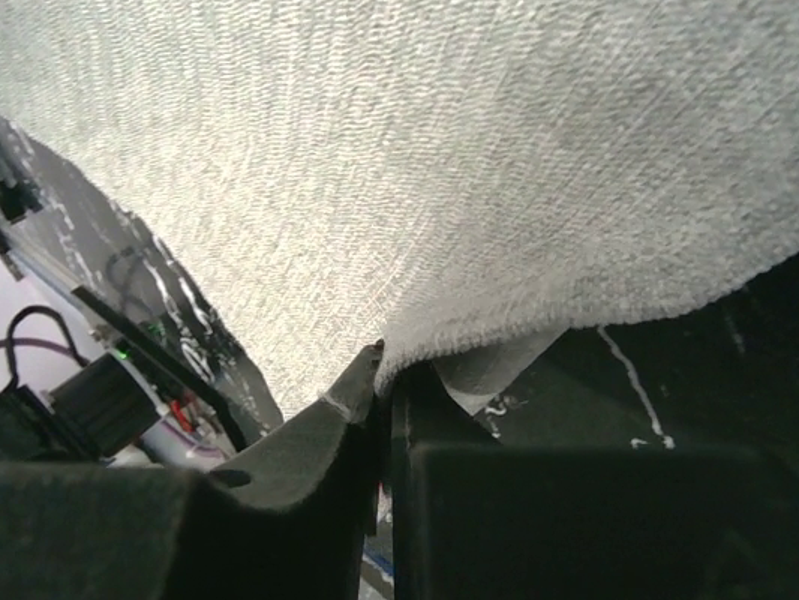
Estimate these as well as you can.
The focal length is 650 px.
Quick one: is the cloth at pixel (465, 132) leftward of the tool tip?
Nope

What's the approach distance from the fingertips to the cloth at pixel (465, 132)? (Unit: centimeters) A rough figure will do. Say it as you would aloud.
One centimetre

